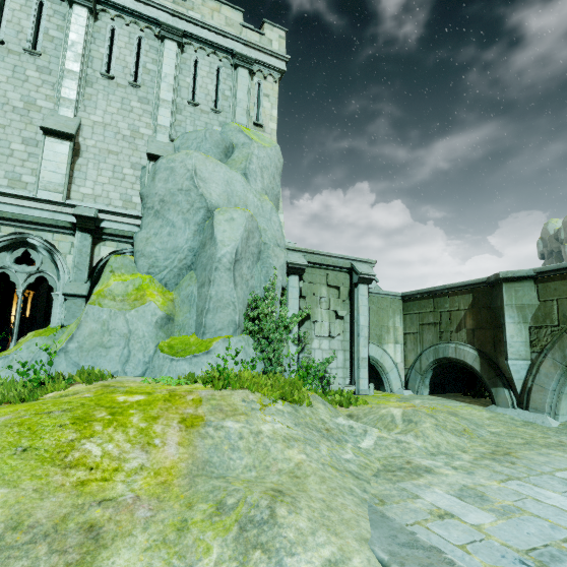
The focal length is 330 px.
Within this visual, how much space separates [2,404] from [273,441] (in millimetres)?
5434

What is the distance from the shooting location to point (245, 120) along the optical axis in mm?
14447

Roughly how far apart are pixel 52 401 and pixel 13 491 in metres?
2.57

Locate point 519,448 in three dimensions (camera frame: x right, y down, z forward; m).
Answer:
(5.33, 3.75, 7.39)

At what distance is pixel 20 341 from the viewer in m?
9.78

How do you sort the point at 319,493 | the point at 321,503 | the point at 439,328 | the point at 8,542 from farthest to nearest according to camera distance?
the point at 439,328
the point at 319,493
the point at 321,503
the point at 8,542

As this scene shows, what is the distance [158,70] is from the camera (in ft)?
43.5

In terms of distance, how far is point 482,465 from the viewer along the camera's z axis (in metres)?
6.10

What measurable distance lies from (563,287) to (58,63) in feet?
61.4

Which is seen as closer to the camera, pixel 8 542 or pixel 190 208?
pixel 8 542

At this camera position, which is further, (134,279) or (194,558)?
(134,279)

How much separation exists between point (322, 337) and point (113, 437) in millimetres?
10239

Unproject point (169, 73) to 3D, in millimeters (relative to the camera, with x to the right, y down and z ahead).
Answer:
(-4610, -8360, 13287)

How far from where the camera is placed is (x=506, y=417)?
10.9 meters

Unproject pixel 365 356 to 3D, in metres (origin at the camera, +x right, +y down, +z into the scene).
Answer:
(3.54, 3.21, 14.23)

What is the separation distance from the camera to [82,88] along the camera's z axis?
39.0 ft

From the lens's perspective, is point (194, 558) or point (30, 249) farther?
point (30, 249)

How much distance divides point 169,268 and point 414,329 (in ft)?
37.7

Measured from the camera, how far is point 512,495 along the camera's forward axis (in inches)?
191

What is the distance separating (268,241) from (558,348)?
9.93m

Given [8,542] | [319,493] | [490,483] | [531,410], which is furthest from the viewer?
[531,410]

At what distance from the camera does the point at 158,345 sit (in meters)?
9.06

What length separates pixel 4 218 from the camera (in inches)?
386
